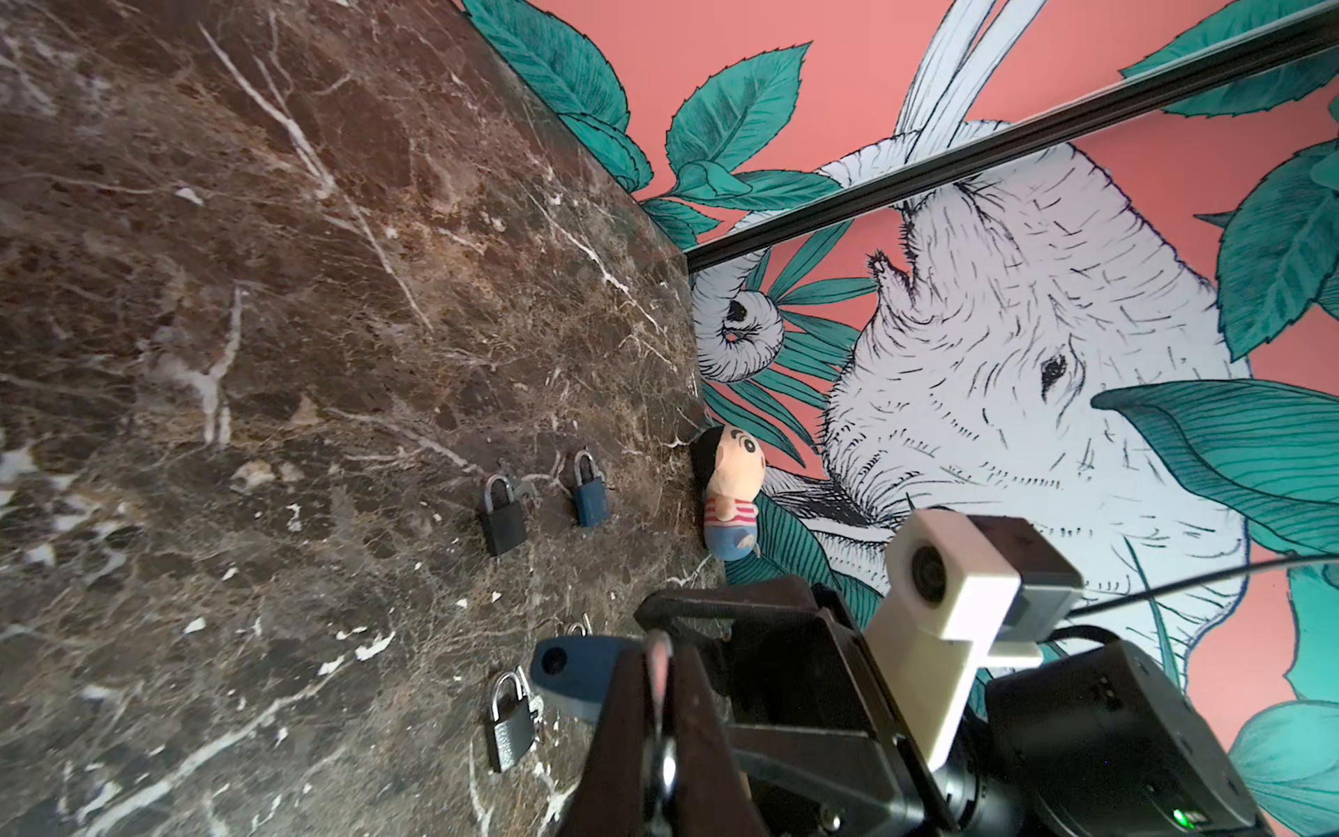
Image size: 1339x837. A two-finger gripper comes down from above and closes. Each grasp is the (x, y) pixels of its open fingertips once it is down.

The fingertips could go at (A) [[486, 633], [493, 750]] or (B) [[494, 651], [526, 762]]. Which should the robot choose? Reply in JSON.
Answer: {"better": "B", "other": "finger_hits_object"}

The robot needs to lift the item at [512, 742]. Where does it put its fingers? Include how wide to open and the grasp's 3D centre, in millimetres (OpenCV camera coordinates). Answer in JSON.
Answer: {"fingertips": [[485, 663], [517, 770]], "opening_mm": 73, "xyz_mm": [-101, 194, 310]}

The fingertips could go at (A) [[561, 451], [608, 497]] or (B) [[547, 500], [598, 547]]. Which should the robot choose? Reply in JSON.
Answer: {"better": "A", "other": "slips"}

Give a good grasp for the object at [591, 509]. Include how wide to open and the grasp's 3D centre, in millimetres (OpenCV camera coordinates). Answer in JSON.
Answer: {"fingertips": [[582, 445], [593, 531]], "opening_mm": 75, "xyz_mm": [-64, 73, 440]}

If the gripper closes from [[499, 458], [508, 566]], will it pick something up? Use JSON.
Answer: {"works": true}

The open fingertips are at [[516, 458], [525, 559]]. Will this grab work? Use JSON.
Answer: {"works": false, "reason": "slips"}

